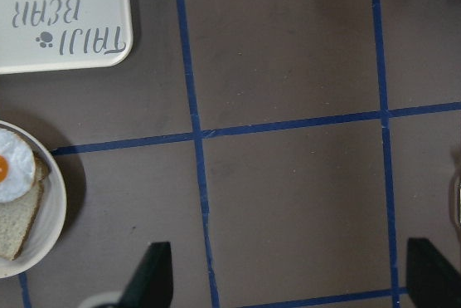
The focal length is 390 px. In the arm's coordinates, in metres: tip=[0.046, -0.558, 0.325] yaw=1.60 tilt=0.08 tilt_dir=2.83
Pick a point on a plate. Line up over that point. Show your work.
Plate: at (49, 222)
Going straight down, the gripper lands at: (261, 145)
Gap right in the picture ≈ -0.269 m
Gap up in the picture ≈ -0.092 m
Picture right, in the arm's axes = (cos(yaw), sin(yaw)) = (cos(1.60), sin(1.60)) = (-0.029, 1.000)
Picture up, in the arm's axes = (-sin(yaw), cos(yaw)) = (-1.000, -0.029)
Move = gap right × picture right + gap up × picture up = -0.269 × (-0.029, 1.000) + (-0.092) × (-1.000, -0.029) = (0.100, -0.266) m
New position = tip + move = (0.046, -0.558) + (0.100, -0.266) = (0.146, -0.824) m
Distance to move = √(0.100² + (-0.266)²) = 0.284 m
Already lined up (within 0.02 m)? 0.284 ≥ 0.02, so no
